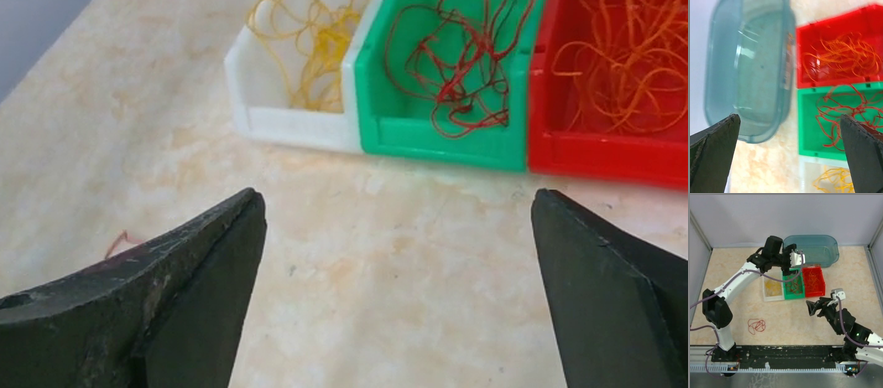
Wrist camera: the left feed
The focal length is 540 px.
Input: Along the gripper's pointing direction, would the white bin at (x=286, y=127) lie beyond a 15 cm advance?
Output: yes
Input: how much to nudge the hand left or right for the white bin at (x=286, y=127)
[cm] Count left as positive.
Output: 9.6
